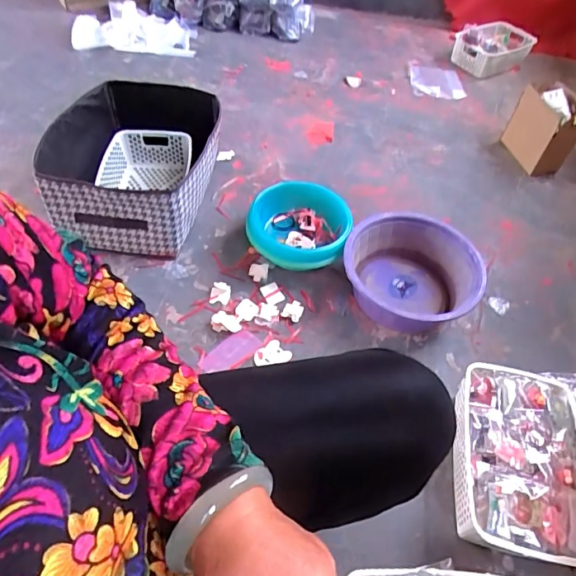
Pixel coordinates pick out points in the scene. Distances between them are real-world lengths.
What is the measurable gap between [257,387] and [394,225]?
0.719m

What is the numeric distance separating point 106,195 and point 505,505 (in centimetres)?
91.6

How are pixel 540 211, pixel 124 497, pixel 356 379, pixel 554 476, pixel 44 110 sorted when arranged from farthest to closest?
pixel 44 110, pixel 540 211, pixel 554 476, pixel 356 379, pixel 124 497

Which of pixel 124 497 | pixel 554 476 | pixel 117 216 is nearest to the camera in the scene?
pixel 124 497

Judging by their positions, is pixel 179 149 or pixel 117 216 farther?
pixel 179 149

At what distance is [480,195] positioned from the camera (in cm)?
132.1

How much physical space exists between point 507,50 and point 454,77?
7.38 inches

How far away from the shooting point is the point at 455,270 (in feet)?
3.352

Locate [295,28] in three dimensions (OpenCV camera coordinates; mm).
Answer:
(31, -1154, 2038)

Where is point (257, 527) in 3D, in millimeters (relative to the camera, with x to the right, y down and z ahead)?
(-16, 130, 249)

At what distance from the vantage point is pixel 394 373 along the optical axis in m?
0.409

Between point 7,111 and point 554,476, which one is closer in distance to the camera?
point 554,476

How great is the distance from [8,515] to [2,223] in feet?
0.509

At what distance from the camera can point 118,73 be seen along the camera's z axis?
174.9 centimetres

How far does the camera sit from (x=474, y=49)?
157.6cm

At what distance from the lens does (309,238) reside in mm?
1069

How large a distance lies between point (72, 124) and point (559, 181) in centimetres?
135.5

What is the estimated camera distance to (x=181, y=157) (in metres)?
1.269

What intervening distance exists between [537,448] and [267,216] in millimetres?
729

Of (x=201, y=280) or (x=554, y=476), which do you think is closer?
(x=554, y=476)

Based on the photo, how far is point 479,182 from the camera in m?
1.362

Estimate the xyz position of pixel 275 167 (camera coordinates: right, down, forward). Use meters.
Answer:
(-0.037, -0.345, 1.309)

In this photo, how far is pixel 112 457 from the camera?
0.751 ft
